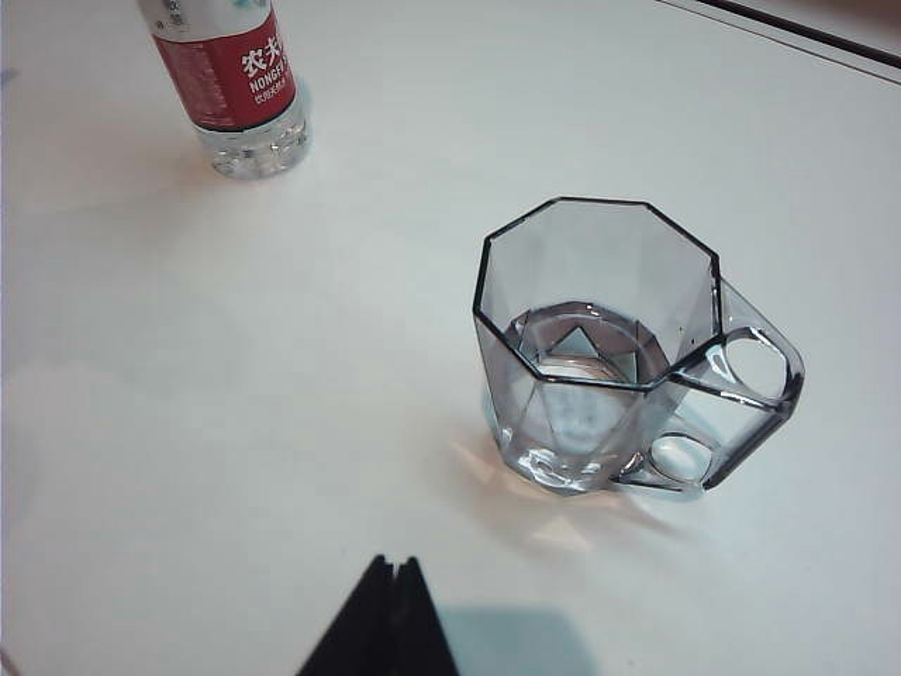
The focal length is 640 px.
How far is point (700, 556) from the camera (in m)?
0.26
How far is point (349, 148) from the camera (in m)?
0.40
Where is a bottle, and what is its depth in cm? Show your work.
Position in the image: (232, 78)
Endpoints: (179, 97), (288, 59)
Size in pixels = sqrt((288 - 179)^2 + (97 - 59)^2) = 115 px
True size ≈ 6.2 cm
Distance = focal length * true size / size in pixels = 640 * 6.2 / 115 = 34.5 cm
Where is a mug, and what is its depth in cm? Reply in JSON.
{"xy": [599, 354], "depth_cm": 29.0}
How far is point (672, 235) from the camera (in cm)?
21.6
